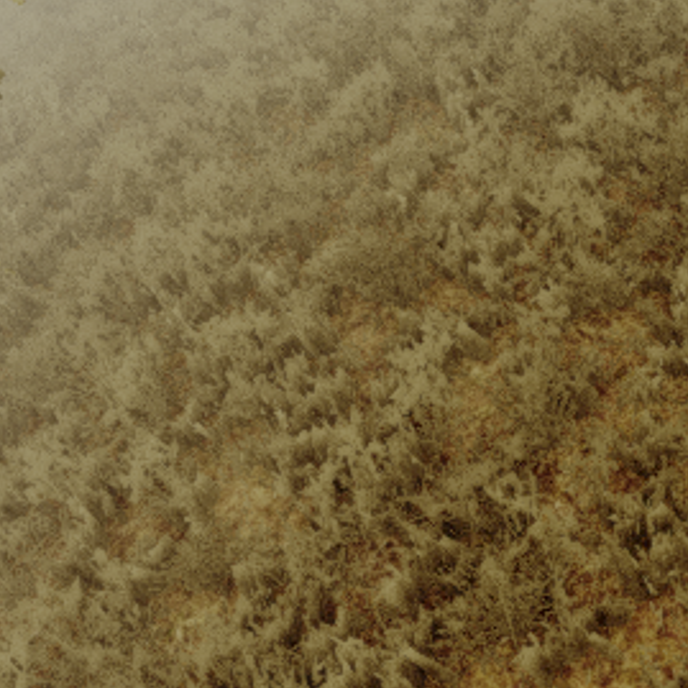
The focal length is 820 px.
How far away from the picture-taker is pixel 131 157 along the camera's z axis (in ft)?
23.2

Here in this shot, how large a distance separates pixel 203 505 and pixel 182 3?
738cm

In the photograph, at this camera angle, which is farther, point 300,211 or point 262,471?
point 300,211

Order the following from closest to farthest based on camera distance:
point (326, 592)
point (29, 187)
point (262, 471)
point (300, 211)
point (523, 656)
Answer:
point (523, 656), point (326, 592), point (262, 471), point (300, 211), point (29, 187)

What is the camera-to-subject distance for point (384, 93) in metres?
6.56

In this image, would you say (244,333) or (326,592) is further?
(244,333)

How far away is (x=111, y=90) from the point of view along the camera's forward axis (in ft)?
28.4

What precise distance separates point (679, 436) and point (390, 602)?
155 cm

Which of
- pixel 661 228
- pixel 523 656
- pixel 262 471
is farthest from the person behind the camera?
pixel 262 471

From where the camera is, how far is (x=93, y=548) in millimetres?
5012

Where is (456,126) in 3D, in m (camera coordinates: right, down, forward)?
(0.92, -1.81, 6.53)

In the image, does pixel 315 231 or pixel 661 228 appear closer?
pixel 661 228

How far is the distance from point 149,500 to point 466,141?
3.48 m

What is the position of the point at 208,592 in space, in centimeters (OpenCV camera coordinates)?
(-73, 127, 471)

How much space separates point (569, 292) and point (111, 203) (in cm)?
433

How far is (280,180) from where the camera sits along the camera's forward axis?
20.3ft

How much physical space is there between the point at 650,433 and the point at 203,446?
2.64m

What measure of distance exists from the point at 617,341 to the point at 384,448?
4.82 ft

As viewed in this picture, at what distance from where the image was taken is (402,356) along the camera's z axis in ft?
15.4

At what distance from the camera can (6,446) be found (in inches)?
215

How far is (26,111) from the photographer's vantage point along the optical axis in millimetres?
8846

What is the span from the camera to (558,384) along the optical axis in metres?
4.19

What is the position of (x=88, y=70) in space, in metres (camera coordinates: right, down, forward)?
(-3.15, -3.38, 9.52)
